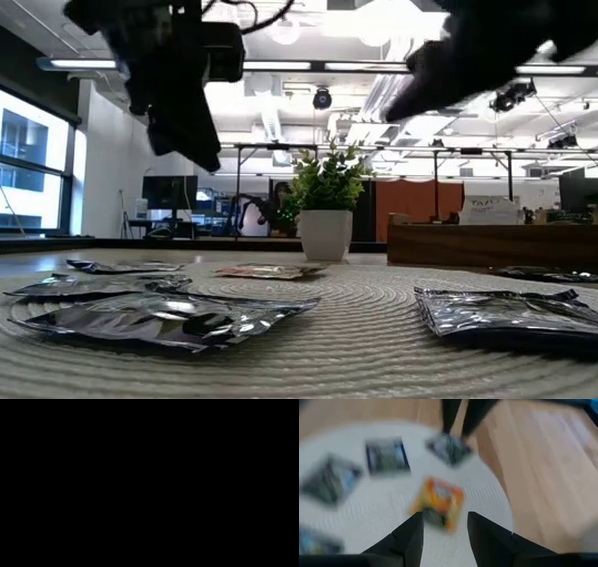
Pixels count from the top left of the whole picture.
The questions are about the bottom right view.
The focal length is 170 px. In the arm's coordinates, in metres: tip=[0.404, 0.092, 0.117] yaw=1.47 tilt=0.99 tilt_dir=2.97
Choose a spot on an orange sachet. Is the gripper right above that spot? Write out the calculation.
Orange sachet: pixel (440, 501)
Where the gripper would land: (429, 562)
Gap right in the image: about 0.015 m
Gap up in the image: about 0.085 m
Image right, in the arm's axes = (cos(yaw), sin(yaw)) = (cos(1.47), sin(1.47)) = (0.101, 0.995)
Image up, in the arm's axes = (-sin(yaw), cos(yaw)) = (-0.995, 0.101)
Move = gap right * image right + gap up * image up = 0.015 * (0.101, 0.995) + 0.085 * (-0.995, 0.101) = (-0.083, 0.024) m
New position = tip + move = (0.404, 0.092) + (-0.083, 0.024) = (0.321, 0.116) m
Distance to move = sqrt((-0.083)^2 + 0.024^2) = 0.086 m
Lined up (within 0.02 m)? 0.086 >= 0.02, so no
